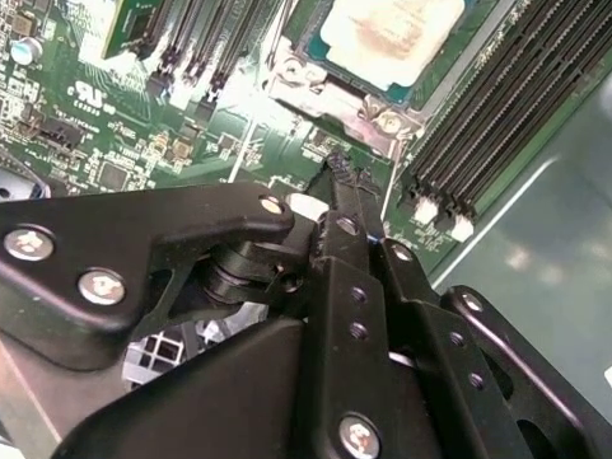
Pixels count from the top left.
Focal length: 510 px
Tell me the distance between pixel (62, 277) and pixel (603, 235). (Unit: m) 0.175 m.
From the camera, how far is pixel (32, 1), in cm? 18.9 cm.
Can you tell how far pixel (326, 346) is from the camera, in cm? 7.6 cm.
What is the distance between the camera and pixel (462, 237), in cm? 22.8 cm.
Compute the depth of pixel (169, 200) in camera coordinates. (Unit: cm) 9.6 cm.
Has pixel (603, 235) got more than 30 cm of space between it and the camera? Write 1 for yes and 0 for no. 0
